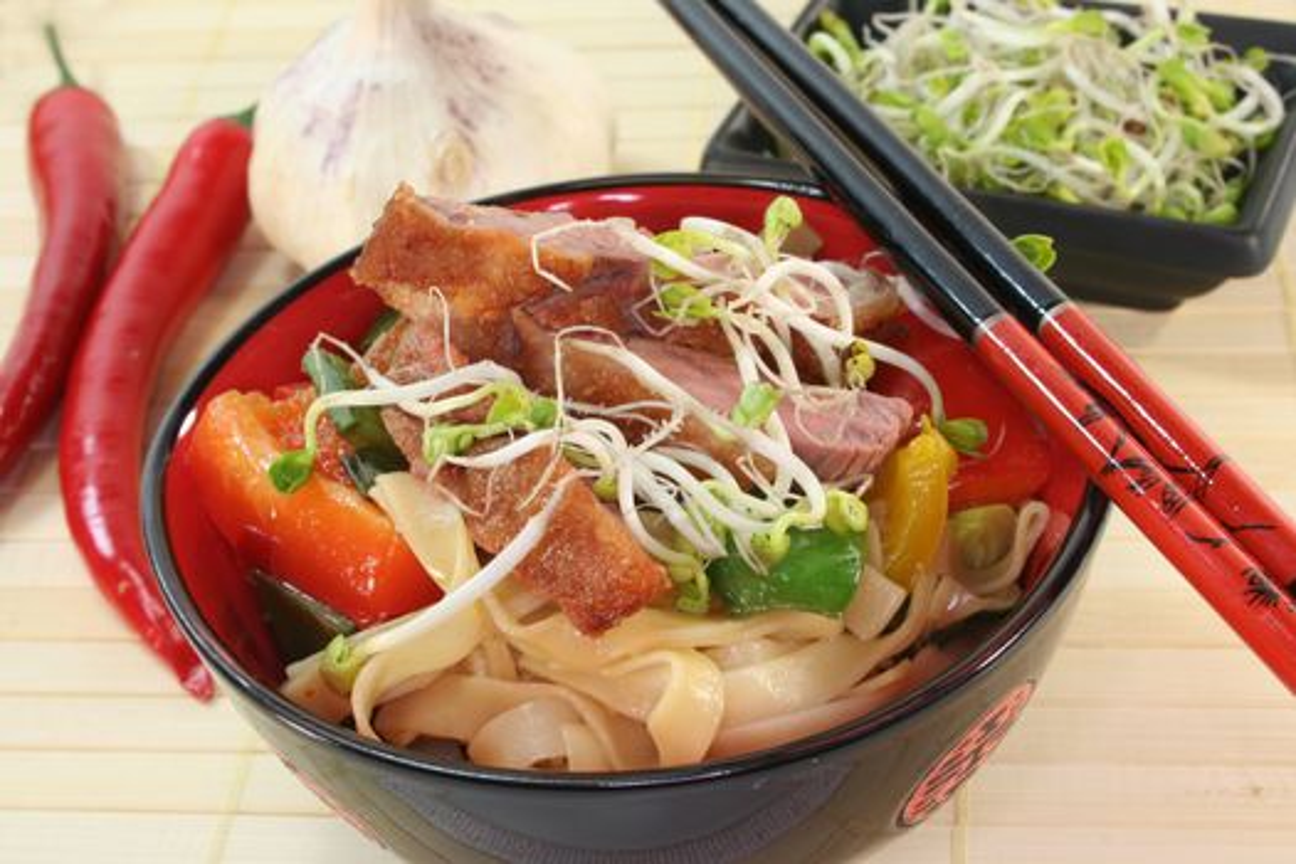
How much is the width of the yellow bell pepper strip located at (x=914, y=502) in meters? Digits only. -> 0.010
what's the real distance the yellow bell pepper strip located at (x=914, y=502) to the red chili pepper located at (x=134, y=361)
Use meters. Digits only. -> 0.169
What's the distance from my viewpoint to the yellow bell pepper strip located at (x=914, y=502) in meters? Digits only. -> 0.305
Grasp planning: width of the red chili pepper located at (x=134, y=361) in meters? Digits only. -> 0.014
